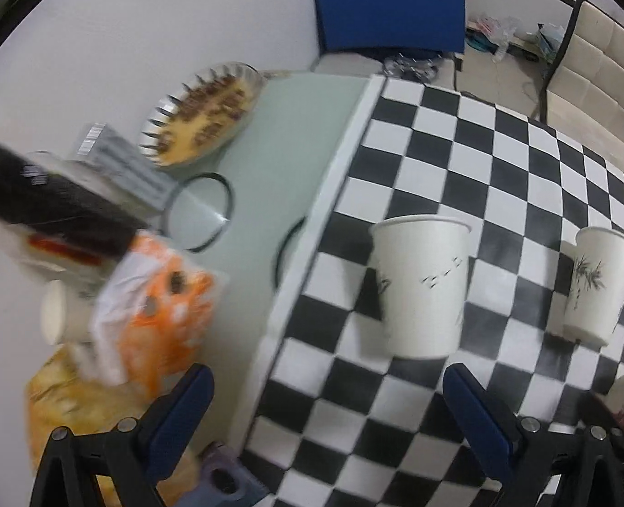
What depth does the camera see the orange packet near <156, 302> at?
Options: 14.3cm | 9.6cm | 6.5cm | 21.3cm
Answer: 21.3cm
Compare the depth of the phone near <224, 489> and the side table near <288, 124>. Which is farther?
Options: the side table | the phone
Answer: the side table
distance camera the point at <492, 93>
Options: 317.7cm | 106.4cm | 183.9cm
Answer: 106.4cm
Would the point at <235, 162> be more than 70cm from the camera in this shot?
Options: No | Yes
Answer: No
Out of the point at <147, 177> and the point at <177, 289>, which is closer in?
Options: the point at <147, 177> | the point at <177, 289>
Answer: the point at <177, 289>
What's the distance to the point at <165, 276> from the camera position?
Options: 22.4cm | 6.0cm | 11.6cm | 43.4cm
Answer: 22.4cm
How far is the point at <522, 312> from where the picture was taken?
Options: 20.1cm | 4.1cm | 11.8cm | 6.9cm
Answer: 20.1cm
